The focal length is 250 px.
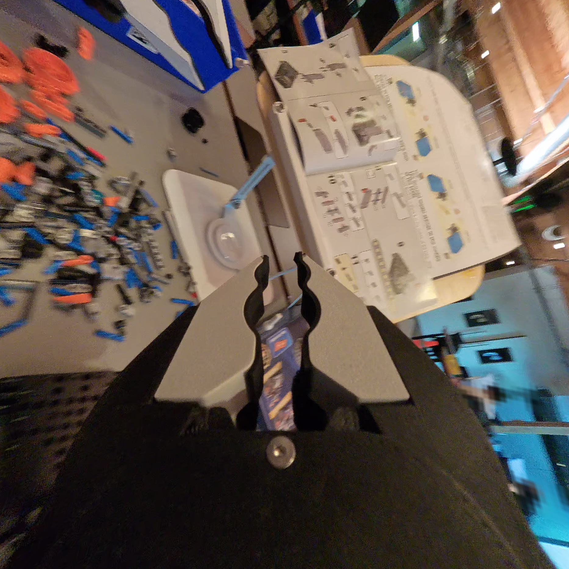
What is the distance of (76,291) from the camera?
0.721 feet

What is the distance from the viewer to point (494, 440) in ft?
16.319

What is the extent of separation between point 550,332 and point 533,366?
74.5 cm

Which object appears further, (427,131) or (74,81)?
(427,131)

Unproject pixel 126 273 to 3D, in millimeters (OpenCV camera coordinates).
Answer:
(-166, -11, 258)

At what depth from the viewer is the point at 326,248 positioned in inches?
10.29

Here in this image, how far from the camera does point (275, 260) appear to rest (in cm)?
51.2

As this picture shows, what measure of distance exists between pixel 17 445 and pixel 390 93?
1.610ft

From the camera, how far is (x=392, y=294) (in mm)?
290

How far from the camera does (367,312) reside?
9.2cm

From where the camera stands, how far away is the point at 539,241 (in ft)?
16.290

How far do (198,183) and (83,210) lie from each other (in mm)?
180

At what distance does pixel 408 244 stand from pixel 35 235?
14.62 inches

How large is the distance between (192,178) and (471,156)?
1.344ft

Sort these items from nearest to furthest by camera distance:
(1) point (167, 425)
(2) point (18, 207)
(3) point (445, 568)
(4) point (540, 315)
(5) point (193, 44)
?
(3) point (445, 568) < (1) point (167, 425) < (2) point (18, 207) < (5) point (193, 44) < (4) point (540, 315)

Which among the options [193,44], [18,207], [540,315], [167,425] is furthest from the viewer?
[540,315]

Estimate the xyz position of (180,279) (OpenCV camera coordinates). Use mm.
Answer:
(-133, -6, 316)

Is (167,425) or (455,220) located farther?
(455,220)

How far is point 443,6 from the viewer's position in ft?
15.342

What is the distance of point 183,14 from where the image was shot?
31.5 cm

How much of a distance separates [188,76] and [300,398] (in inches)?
14.39

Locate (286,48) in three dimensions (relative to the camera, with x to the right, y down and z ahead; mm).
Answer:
(3, -294, 304)

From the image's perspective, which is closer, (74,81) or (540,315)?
(74,81)
